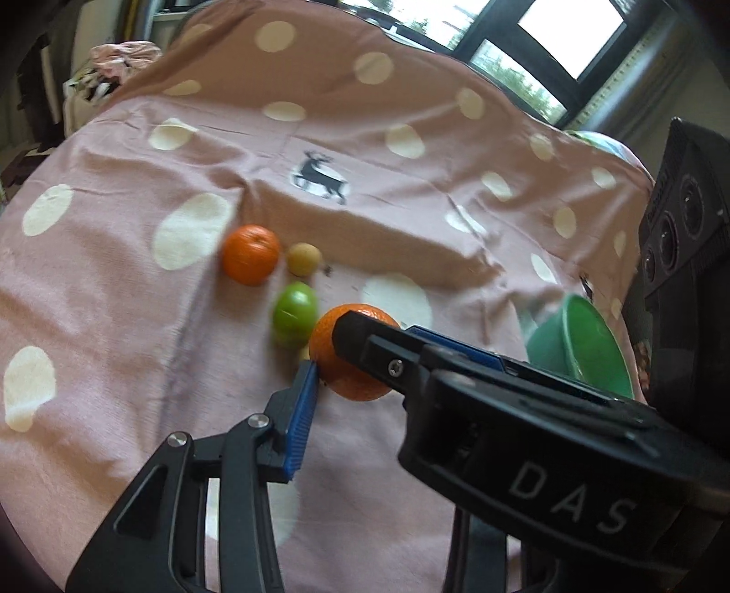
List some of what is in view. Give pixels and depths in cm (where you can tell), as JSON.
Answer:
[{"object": "green bowl", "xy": [588, 346], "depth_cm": 29.4}, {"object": "green fruit", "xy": [295, 312], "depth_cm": 16.7}, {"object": "pink dotted cloth", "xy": [114, 319]}, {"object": "small yellow-brown fruit", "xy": [301, 259], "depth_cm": 20.8}]

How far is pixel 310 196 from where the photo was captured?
0.784 feet

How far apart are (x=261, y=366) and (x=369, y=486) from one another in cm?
10.5

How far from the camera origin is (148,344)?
12.0 centimetres

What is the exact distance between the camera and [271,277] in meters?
0.207

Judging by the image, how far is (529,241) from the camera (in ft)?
1.472

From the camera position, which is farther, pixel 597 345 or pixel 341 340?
pixel 597 345

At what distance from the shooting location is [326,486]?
14.2cm

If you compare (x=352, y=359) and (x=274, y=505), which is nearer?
(x=352, y=359)

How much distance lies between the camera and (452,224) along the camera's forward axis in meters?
0.335

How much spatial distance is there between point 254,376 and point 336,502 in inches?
3.76

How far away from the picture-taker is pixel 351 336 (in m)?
0.093

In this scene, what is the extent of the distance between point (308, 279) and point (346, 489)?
0.157m

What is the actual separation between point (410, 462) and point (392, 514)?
0.442 ft

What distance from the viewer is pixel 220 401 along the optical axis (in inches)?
5.70

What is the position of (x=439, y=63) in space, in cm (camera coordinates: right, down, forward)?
(13.9, -44.6, 37.8)

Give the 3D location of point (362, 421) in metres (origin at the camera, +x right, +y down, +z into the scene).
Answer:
(-0.002, 0.083, 0.175)

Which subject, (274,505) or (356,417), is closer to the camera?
(274,505)
